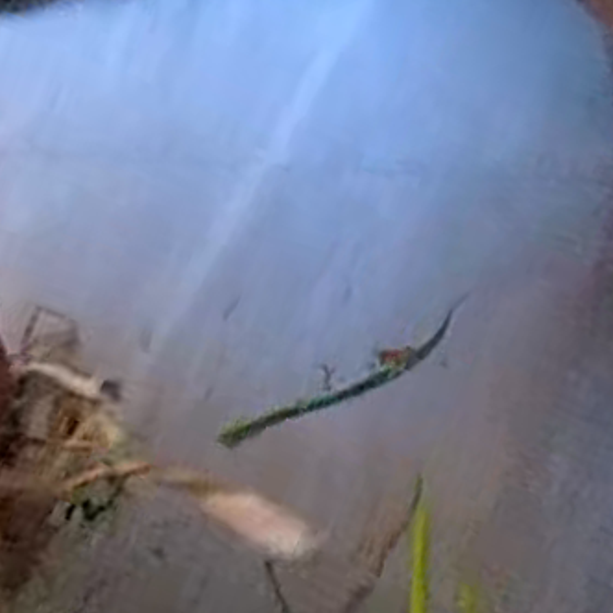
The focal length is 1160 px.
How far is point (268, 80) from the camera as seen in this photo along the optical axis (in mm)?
626

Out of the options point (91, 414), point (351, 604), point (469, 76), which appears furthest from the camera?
point (469, 76)

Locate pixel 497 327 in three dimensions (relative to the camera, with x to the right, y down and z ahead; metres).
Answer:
(0.096, 0.011, 0.581)

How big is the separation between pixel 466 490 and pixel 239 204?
18.9 cm

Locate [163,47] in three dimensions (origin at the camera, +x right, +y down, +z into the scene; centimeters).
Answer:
(-7.5, -13.7, 62.6)

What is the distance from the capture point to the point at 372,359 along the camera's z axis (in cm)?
58.4

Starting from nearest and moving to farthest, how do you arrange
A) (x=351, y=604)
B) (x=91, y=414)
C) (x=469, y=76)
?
(x=91, y=414) < (x=351, y=604) < (x=469, y=76)

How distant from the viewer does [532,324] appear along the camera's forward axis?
58.0 centimetres

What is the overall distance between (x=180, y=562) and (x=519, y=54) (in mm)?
313

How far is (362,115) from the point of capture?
619 millimetres

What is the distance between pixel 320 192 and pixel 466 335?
4.23 inches

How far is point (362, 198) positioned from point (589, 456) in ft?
0.58

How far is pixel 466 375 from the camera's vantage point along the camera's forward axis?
1.896 feet

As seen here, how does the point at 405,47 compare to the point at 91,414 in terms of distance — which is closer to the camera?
the point at 91,414

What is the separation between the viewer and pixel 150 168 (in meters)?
0.61

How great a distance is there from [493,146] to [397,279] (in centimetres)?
8.6

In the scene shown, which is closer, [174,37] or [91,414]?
[91,414]

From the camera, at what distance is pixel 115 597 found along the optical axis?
1.856ft

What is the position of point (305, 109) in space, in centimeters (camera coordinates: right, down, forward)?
(0.0, -10.4, 62.2)

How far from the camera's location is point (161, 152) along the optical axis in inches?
24.31

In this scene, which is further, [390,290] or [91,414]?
[390,290]

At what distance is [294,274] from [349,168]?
64 mm

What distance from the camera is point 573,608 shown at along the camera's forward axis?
546 millimetres
